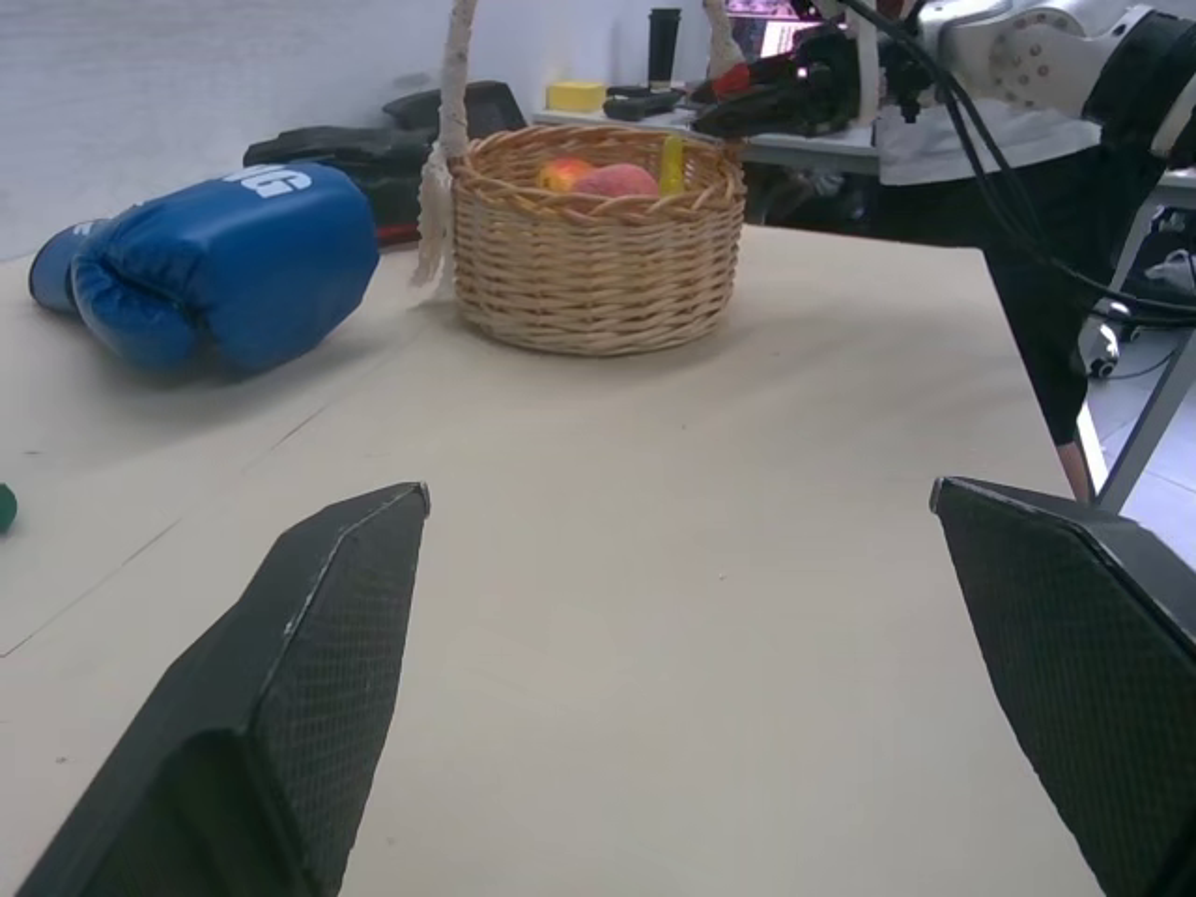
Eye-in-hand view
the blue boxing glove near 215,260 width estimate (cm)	11
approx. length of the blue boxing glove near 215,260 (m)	0.16
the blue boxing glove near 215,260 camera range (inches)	15
